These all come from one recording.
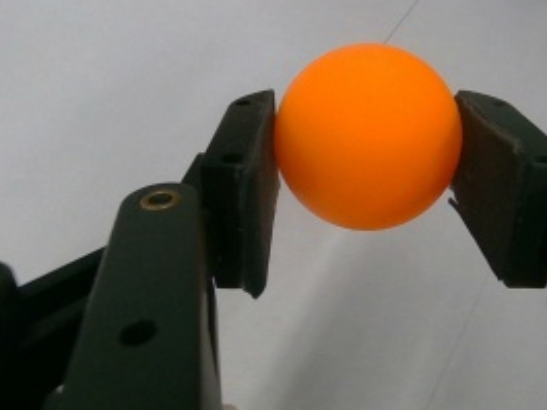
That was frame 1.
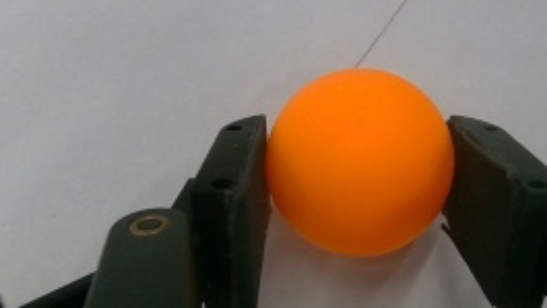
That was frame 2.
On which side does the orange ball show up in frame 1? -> right
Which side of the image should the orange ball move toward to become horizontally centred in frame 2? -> left
